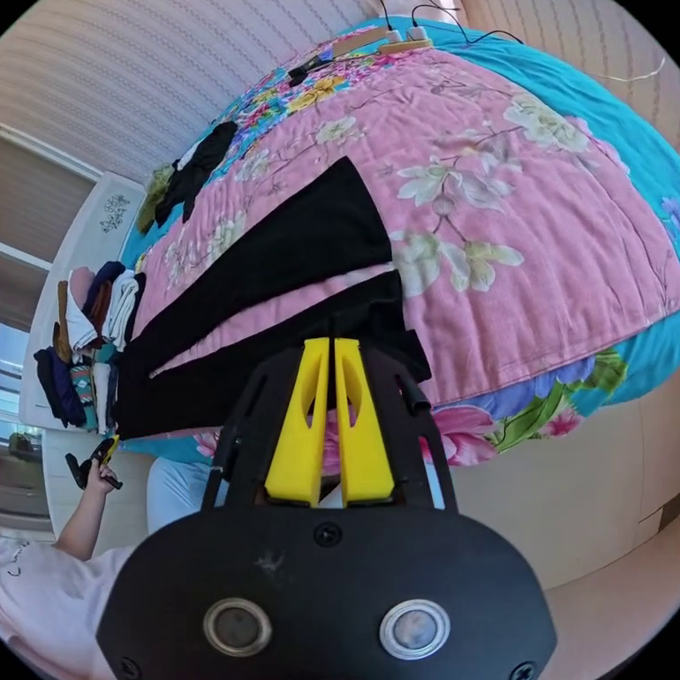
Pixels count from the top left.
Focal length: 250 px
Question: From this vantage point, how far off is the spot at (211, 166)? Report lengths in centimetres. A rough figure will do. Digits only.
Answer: 69

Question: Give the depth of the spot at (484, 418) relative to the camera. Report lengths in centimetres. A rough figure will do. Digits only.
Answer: 21

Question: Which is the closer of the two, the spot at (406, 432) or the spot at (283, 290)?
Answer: spot at (406, 432)

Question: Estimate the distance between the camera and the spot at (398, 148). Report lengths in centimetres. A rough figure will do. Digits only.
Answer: 31

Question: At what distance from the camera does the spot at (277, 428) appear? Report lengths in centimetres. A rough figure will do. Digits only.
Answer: 7

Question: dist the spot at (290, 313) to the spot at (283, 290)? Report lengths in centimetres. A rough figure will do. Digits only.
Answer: 4

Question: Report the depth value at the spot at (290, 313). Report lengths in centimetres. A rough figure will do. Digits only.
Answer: 32

